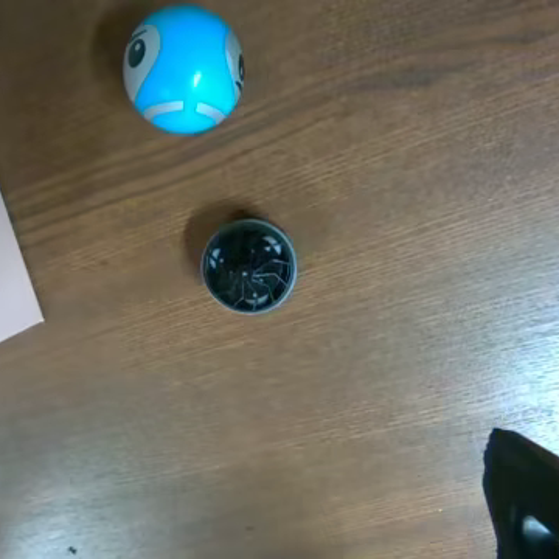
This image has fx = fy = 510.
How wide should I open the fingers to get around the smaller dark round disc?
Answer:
I'd put it at 5 cm.
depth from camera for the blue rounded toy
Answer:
It's roughly 23 cm from the lens.
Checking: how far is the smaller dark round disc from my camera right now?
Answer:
27 cm.
